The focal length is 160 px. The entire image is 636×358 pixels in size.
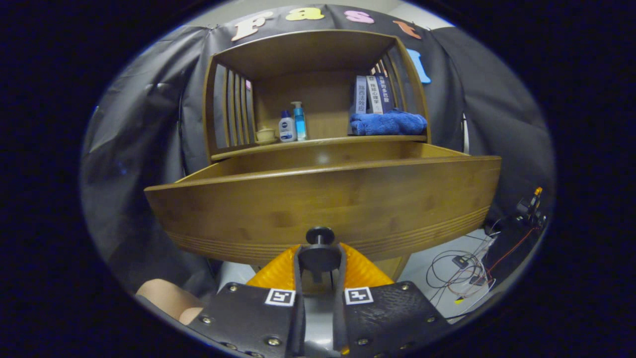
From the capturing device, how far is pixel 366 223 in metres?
0.154

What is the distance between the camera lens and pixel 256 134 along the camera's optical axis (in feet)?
1.871

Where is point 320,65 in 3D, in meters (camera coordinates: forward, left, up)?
(0.499, 0.010, 0.579)

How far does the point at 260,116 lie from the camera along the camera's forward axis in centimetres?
62.5

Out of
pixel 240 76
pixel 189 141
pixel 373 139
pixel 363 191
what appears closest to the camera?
pixel 363 191

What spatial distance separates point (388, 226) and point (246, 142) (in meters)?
0.586

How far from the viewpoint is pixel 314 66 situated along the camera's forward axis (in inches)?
19.87

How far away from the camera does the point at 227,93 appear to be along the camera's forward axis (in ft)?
1.215

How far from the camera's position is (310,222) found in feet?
0.500

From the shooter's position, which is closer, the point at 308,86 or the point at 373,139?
the point at 373,139

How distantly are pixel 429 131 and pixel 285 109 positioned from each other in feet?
1.874

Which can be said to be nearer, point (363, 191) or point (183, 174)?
point (363, 191)

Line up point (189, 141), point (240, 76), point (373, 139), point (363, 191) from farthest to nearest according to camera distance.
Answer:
point (189, 141) → point (240, 76) → point (373, 139) → point (363, 191)

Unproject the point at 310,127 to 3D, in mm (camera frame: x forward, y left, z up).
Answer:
(660, 53, 288)

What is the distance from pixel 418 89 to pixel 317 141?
1.023ft

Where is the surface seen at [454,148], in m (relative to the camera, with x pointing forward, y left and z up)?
(0.725, -0.807, 0.258)

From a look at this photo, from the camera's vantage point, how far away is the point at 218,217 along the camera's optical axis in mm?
154

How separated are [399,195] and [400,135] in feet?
0.826

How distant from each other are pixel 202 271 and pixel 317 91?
117.1cm

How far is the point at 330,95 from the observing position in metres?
0.608

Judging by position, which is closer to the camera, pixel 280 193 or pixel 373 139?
pixel 280 193

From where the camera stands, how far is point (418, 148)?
33.5 centimetres

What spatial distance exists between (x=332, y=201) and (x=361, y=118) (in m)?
0.282
